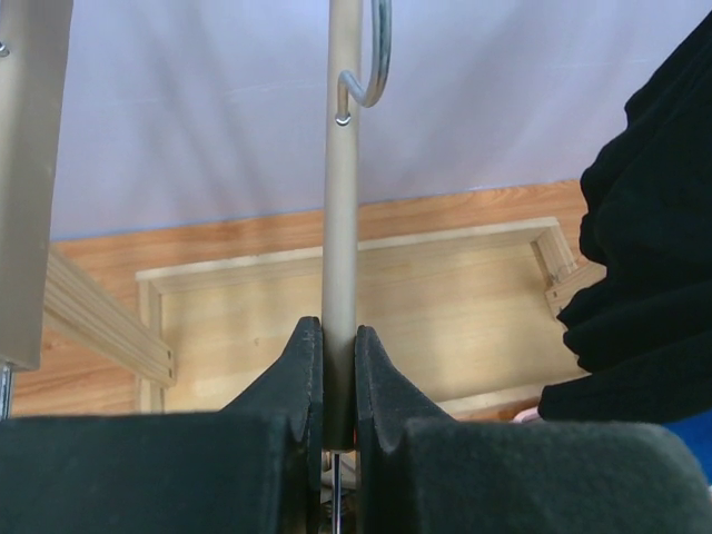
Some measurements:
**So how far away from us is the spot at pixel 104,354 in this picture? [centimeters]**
Its depth is about 38.9 centimeters.

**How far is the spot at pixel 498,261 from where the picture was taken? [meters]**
Roughly 0.694 meters.

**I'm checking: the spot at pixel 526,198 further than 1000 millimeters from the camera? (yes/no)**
No

